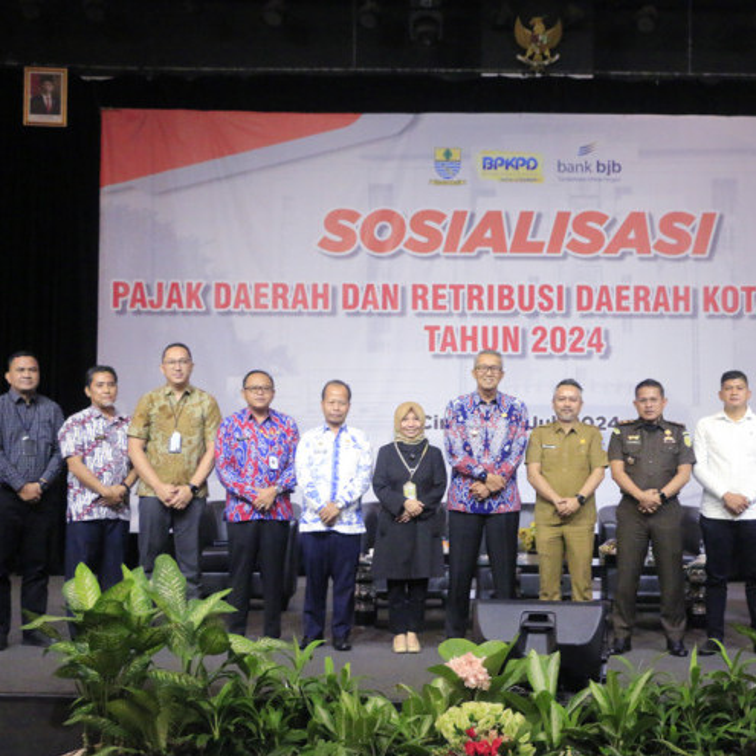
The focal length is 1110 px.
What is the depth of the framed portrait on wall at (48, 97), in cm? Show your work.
Opposite edges: (45, 67), (45, 127)
Real size ≈ 35.5 cm
Size in pixels = 127 − 67 = 60 px
Distance = focal length × real size / size in pixels = 1110 × 35.5 / 60 = 656.8 cm
